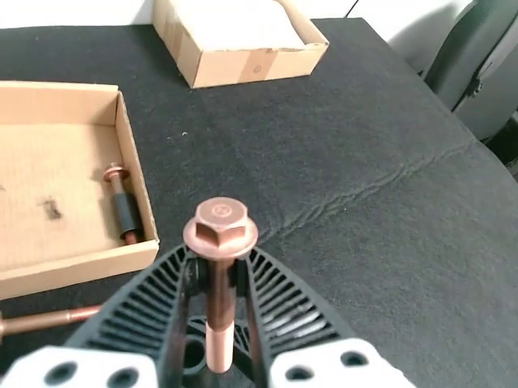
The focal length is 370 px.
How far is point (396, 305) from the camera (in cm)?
33.3
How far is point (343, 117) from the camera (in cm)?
47.0
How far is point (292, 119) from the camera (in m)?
0.43
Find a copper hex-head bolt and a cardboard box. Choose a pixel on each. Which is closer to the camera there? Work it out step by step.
Copper hex-head bolt: pixel (222, 234), depth ≈ 10.6 cm
Cardboard box: pixel (63, 131), depth ≈ 30.0 cm
Compare the depths: 10.6 < 30.0
Answer: copper hex-head bolt
